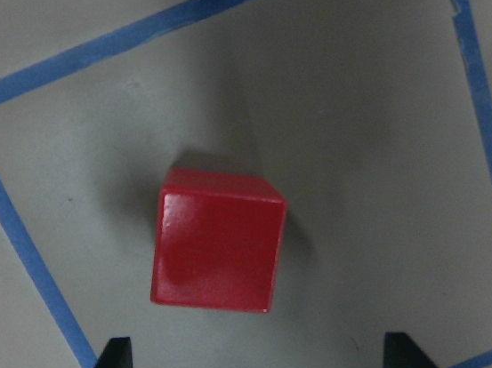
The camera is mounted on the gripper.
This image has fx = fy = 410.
1. Determine the displacement, expressed in the gripper frame, that brings the fingertips to the red block.
(A) left: 1.4 cm, up: 4.8 cm, forward: 0.2 cm (B) left: 1.4 cm, down: 4.8 cm, forward: 0.2 cm
A
